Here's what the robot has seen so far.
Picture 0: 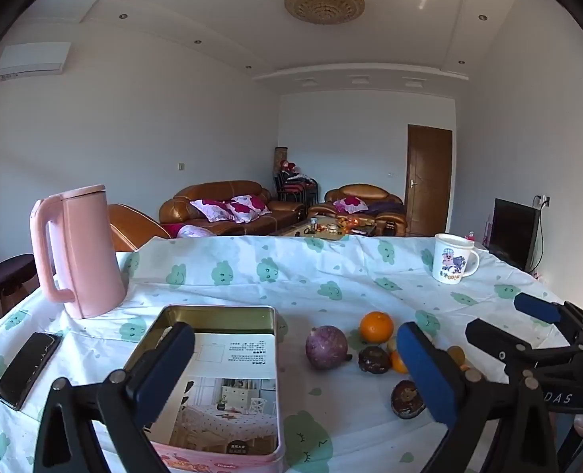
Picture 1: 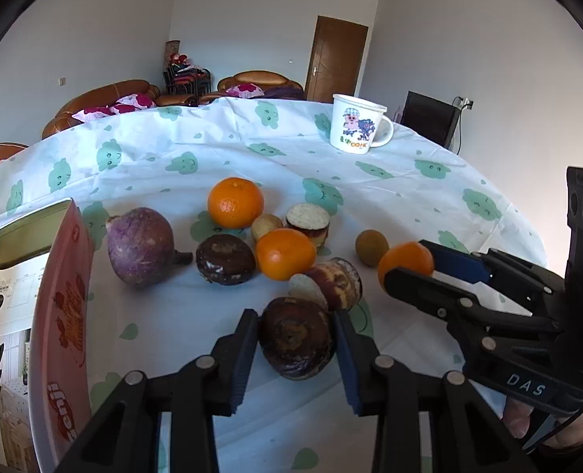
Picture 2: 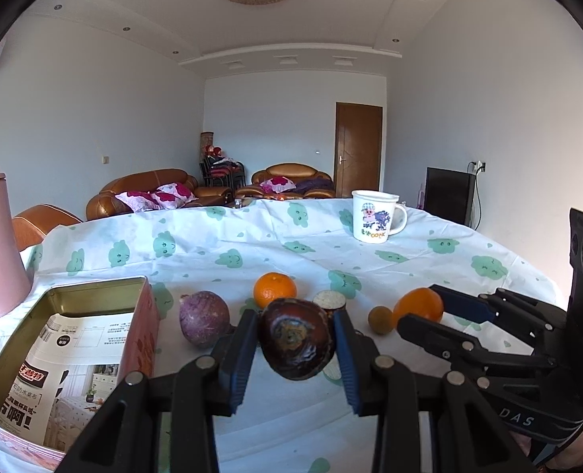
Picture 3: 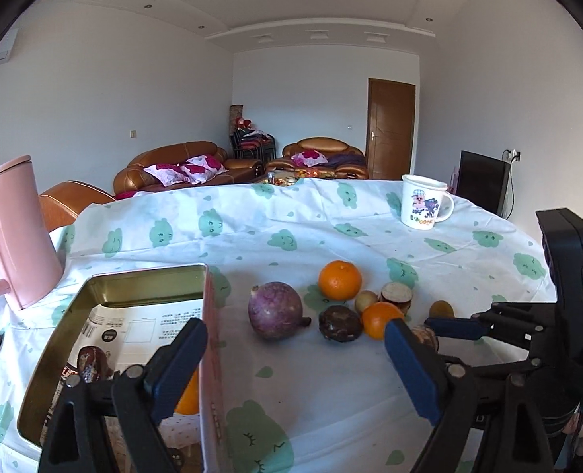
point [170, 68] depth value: 251 cm
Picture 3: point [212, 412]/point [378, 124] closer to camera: point [212, 412]
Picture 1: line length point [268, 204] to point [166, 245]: 12 cm
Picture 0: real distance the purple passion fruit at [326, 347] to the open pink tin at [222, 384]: 12 cm
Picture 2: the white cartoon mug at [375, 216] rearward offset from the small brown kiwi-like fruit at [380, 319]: 24 cm
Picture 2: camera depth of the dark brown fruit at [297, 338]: 10 cm
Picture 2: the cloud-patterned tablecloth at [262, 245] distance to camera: 43 cm
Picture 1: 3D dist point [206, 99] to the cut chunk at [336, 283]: 360 cm
